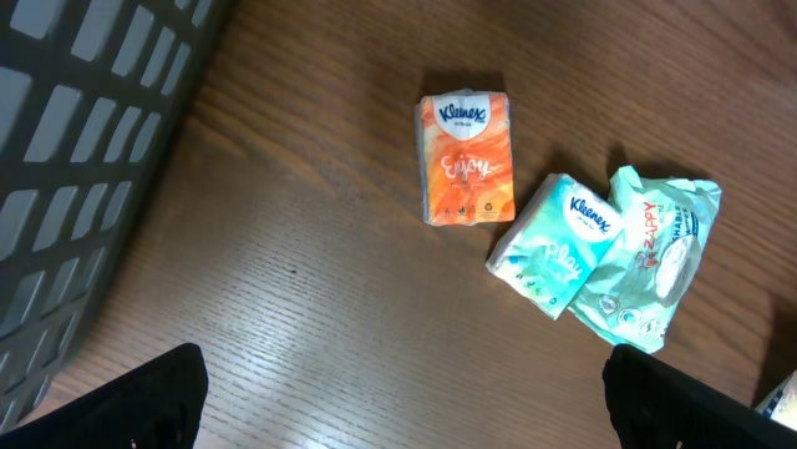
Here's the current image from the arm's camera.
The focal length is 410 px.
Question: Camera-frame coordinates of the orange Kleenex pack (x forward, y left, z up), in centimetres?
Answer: 22.9, -3.5, 6.2

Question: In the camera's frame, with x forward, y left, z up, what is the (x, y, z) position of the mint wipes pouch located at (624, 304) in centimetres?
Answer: 24.7, -13.7, -4.9

